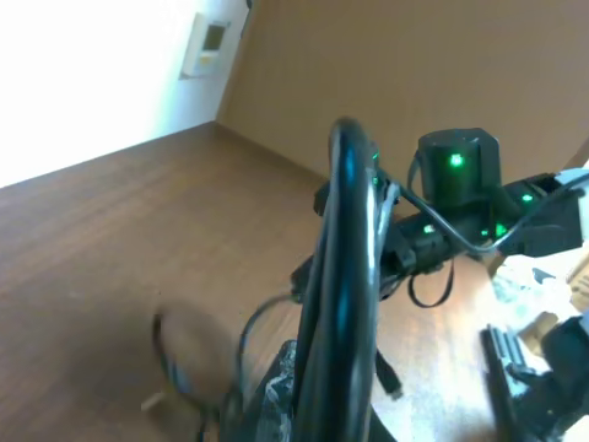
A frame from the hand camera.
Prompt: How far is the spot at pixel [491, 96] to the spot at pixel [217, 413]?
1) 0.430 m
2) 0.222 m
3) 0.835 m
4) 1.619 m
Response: 3

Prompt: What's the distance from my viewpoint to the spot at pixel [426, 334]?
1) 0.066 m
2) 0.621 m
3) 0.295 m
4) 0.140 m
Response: 2

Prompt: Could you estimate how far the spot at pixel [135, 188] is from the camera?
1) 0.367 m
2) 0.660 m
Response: 2

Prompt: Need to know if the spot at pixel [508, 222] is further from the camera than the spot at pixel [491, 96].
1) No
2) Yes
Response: 1

